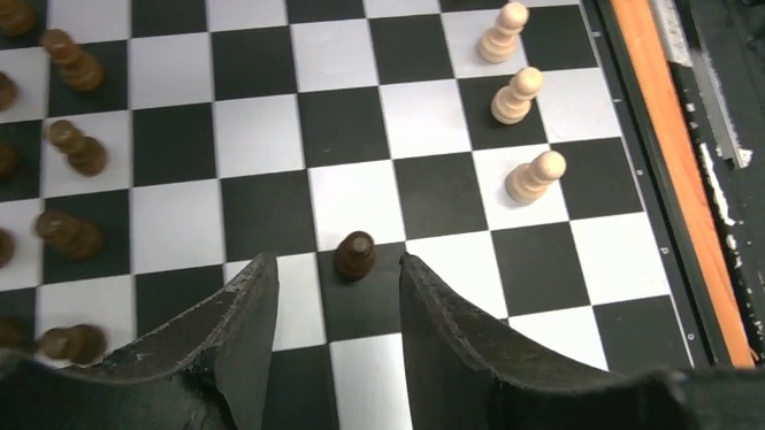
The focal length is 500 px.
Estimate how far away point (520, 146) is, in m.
0.218
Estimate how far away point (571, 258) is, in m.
0.205
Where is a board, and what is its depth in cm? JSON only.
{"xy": [285, 114], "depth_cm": 21.6}
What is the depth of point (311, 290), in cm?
19.5
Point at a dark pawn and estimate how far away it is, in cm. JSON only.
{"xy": [357, 247], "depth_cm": 17.3}
